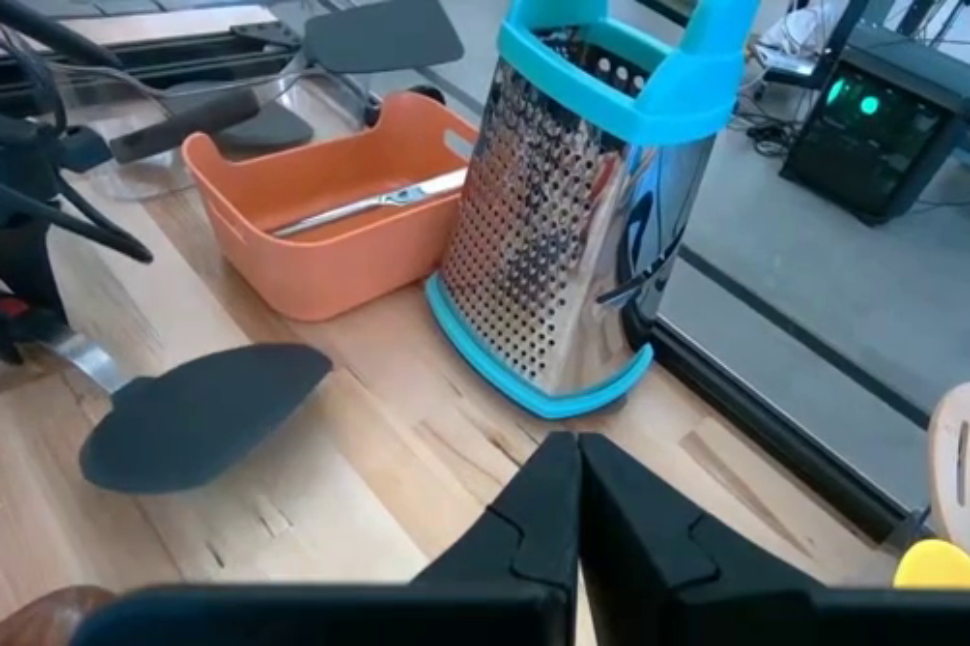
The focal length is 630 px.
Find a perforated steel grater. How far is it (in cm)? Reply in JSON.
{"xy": [609, 105], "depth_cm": 28.0}
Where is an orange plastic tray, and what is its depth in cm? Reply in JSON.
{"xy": [317, 271], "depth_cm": 38.3}
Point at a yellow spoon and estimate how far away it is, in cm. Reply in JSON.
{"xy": [936, 567], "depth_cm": 26.8}
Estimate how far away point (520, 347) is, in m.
0.39
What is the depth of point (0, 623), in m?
0.25
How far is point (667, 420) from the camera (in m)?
0.43
